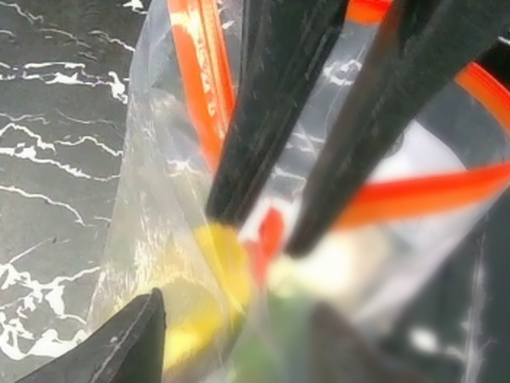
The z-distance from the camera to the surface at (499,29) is 0.10 metres.
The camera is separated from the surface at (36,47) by 0.47 metres.
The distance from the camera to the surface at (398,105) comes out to 0.11 metres.
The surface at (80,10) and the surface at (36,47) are 0.05 metres apart.
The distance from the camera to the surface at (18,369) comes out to 0.38 metres.
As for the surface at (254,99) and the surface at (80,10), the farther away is the surface at (80,10).
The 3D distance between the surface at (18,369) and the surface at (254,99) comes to 0.33 metres.
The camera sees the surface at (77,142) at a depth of 0.44 metres.
